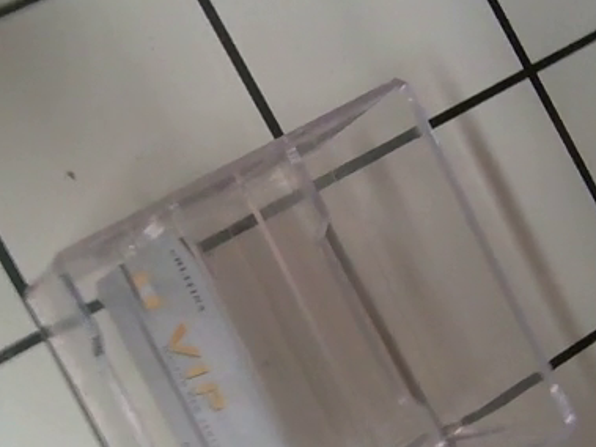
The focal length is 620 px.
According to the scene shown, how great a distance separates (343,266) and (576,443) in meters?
0.111

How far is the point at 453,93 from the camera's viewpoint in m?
0.239

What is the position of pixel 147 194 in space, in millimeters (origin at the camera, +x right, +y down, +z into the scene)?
(-51, -10, 208)

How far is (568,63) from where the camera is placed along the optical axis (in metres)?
0.252

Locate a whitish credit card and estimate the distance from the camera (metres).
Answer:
(181, 362), 0.178 metres

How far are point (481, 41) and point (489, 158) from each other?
4.4 cm

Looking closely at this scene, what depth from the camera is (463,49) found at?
0.795ft

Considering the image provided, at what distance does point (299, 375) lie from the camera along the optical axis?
8.18 inches

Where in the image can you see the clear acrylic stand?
[425,268]

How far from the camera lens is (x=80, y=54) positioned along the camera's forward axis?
0.690ft

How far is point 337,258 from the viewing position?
217 mm

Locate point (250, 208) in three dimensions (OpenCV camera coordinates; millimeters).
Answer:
(-16, -5, 214)

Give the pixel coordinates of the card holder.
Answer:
[236,315]

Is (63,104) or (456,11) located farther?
(456,11)

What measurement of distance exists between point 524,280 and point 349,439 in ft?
0.289

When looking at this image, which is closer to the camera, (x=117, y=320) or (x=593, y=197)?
(x=117, y=320)

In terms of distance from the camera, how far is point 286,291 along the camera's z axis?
21.1cm

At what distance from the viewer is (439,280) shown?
22.5 cm

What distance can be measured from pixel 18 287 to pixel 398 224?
13.1 centimetres

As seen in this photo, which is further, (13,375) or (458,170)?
(458,170)
